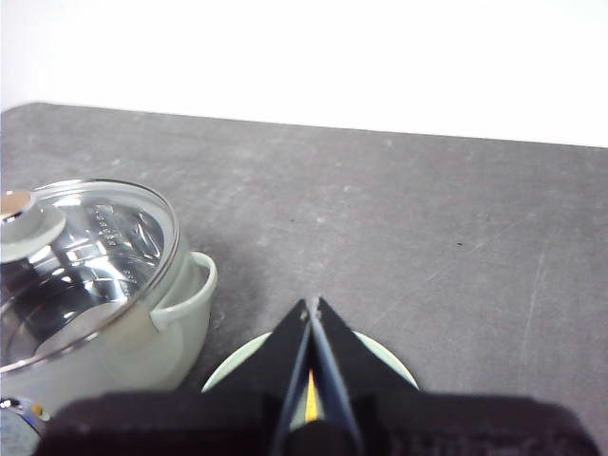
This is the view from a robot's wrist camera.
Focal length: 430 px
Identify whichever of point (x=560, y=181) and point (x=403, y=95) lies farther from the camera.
Point (x=403, y=95).

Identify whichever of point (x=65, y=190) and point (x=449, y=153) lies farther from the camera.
Point (x=449, y=153).

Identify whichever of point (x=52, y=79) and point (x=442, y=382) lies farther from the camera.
Point (x=52, y=79).

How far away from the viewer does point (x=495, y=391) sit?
Approximately 38.7 centimetres.

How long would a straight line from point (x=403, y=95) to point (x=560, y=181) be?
Approximately 28.3 centimetres.

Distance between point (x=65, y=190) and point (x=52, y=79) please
Approximately 69.1 centimetres.

